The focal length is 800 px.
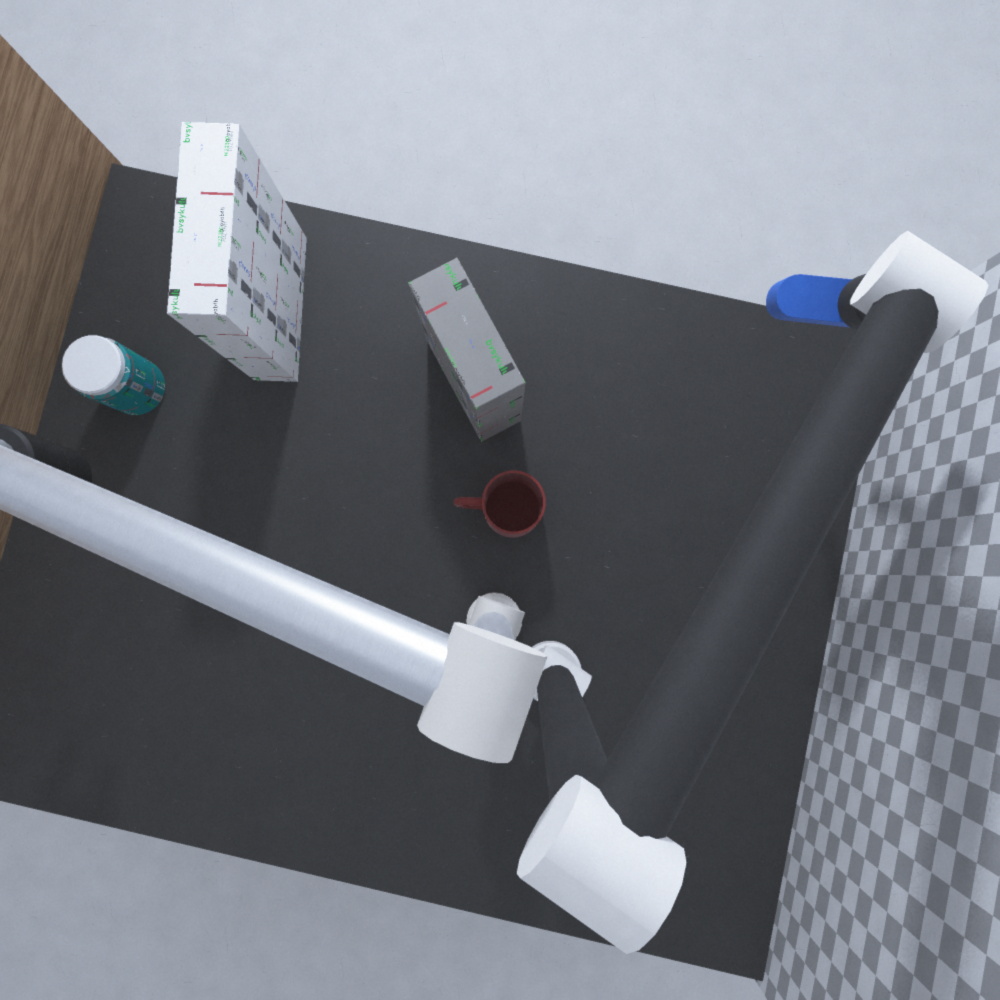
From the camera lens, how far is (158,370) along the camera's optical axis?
3.478 feet

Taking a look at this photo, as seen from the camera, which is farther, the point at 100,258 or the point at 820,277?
the point at 100,258

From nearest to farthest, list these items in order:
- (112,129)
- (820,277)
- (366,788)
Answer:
(820,277), (366,788), (112,129)

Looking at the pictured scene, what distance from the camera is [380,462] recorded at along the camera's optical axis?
106.4 centimetres

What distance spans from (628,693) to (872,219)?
49.73 inches

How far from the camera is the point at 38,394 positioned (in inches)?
41.50

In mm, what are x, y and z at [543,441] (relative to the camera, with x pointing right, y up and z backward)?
(58, 78, -1066)

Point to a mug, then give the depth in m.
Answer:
[509,503], 1.055 m

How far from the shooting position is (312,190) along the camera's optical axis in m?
1.73

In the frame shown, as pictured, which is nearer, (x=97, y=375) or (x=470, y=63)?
(x=97, y=375)

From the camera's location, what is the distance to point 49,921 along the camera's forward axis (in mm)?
1599

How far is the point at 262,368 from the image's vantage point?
100.6cm

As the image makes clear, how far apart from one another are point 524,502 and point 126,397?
0.52m

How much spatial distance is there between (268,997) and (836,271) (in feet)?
6.20

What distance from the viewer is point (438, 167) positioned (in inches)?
68.20

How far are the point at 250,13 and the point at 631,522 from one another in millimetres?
1496

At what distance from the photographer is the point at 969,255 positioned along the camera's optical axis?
1.71m

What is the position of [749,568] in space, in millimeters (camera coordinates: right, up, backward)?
(141, -39, -454)
